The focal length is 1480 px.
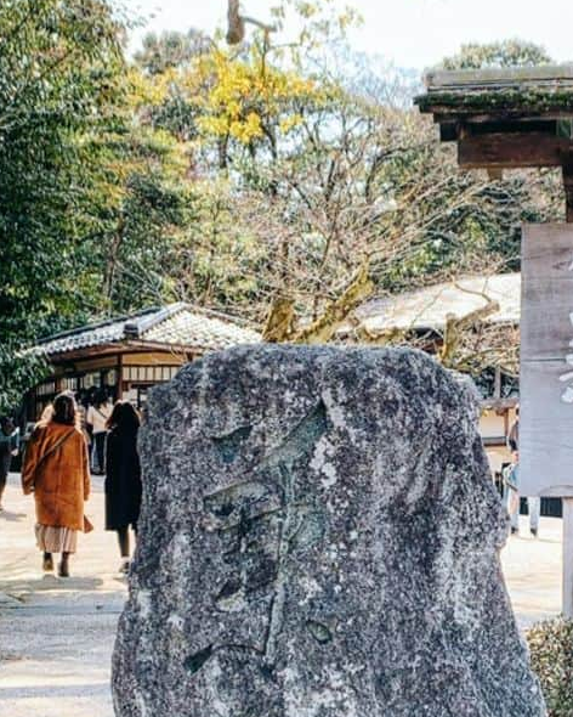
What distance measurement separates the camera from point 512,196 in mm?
19723

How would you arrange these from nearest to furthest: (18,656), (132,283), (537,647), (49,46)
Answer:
(537,647)
(18,656)
(49,46)
(132,283)

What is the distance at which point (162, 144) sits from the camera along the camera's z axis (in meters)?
27.8

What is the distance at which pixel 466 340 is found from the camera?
732 inches

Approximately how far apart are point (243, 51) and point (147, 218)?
12837 mm

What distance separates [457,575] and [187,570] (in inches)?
18.7

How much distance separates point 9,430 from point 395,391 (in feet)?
81.1

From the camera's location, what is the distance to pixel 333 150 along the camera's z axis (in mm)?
17604

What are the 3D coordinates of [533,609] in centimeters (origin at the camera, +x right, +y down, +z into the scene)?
(230, 233, 1351)

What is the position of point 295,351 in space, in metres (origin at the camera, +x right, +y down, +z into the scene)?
(0.02, -0.01, 2.62)

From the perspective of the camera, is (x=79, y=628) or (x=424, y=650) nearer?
(x=424, y=650)

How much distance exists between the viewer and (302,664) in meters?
2.49

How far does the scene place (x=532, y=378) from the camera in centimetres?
610

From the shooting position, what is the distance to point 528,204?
63.4 feet

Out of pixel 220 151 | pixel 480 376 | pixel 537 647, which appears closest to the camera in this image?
pixel 537 647

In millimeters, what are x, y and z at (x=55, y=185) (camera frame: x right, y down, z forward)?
(-2194, -1644, 14484)

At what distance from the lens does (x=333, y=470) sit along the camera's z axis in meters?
2.57

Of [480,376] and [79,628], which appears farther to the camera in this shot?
[480,376]

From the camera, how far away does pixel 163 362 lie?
90.2 ft

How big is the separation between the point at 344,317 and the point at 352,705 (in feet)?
45.6

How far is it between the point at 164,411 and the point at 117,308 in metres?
29.0

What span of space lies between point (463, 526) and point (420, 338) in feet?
62.6

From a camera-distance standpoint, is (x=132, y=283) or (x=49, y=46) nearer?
(x=49, y=46)
